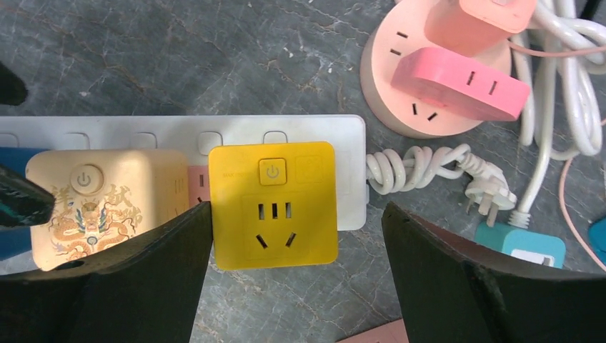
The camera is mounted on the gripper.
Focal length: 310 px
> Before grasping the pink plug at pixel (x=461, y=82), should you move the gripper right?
yes
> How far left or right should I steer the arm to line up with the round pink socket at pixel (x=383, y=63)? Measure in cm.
Looks like 5.7 centimeters right.
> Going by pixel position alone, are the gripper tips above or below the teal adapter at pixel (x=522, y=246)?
The gripper tips appear above the teal adapter at pixel (x=522, y=246) in the image.
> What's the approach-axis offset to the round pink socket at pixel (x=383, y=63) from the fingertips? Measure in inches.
Approx. 4.2 inches.
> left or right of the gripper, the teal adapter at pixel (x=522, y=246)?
For the teal adapter at pixel (x=522, y=246), it's right.
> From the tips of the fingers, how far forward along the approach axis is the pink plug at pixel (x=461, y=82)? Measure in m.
0.050 meters or so.
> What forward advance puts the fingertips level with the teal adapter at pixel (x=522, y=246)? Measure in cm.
Roughly 1.6 centimeters.
